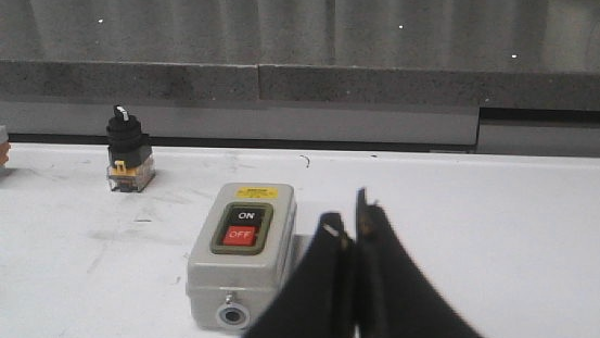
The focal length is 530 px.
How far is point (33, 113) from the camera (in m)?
0.56
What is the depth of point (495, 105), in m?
0.52
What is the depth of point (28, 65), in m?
0.53
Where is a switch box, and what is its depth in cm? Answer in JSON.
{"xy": [240, 261], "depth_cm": 32.3}
